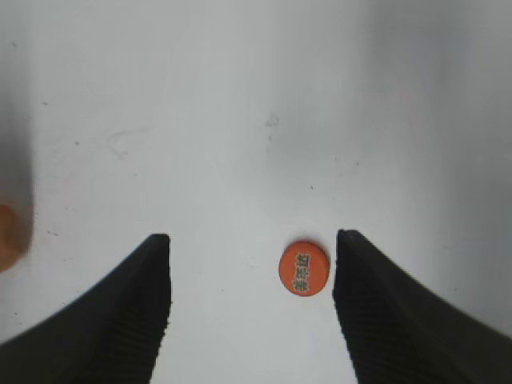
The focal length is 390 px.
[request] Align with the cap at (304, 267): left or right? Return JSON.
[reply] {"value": "right"}
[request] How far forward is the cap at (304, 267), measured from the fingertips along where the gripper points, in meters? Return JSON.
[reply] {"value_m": 0.091}
